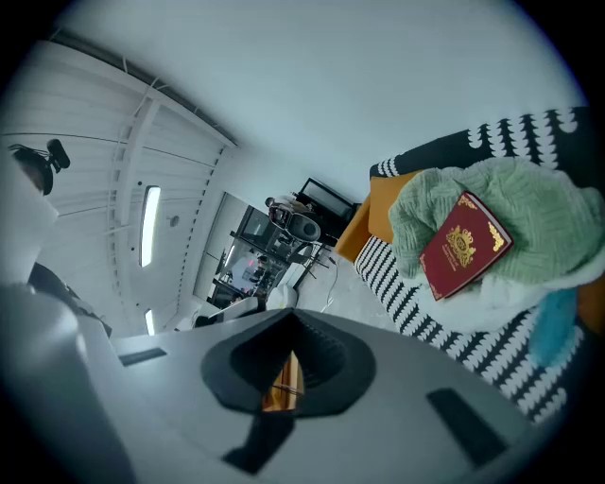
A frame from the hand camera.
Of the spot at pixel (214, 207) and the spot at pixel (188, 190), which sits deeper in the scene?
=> the spot at pixel (214, 207)
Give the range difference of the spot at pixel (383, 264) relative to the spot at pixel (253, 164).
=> -1.83 meters
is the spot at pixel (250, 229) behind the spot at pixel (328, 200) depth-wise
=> yes
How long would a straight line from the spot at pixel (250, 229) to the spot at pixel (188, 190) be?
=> 1.61 meters
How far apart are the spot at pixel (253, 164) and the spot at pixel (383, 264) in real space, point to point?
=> 2.79 meters
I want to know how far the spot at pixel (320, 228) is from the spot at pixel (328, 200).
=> 0.83 meters
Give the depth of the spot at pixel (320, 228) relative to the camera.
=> 1.91 meters
